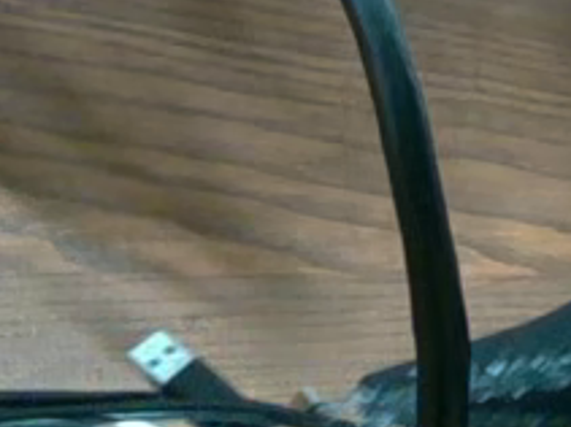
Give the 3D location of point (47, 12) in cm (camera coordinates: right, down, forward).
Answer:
(-8.2, -7.0, 33.5)

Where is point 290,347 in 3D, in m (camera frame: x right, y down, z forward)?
(0.003, 0.053, 0.351)

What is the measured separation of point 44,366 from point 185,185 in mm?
82

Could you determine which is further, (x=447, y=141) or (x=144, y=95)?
(x=447, y=141)

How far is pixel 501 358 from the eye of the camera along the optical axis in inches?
5.52

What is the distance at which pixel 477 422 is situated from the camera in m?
0.154

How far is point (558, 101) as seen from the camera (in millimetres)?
417

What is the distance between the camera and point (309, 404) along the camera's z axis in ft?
1.149

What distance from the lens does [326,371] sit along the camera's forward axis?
1.164 feet

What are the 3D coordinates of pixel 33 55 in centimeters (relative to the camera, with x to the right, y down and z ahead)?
(-8.6, -5.4, 33.1)

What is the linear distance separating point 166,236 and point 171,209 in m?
0.010

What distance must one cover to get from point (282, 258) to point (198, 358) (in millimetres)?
51

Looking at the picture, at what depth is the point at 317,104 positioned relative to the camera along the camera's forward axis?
0.369 m

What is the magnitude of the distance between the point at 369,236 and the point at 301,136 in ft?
0.163

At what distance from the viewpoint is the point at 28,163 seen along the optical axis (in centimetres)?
32.5

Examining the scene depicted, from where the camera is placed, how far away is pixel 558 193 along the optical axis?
41.0 cm

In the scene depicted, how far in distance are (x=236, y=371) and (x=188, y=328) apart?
0.083 feet

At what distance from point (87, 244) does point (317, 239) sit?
8.9cm

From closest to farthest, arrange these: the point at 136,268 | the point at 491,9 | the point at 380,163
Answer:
the point at 136,268 → the point at 380,163 → the point at 491,9

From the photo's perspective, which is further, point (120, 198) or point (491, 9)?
point (491, 9)

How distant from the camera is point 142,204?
33.7 centimetres

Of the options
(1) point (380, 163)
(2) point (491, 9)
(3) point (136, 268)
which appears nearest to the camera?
(3) point (136, 268)

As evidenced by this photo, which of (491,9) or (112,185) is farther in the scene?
(491,9)
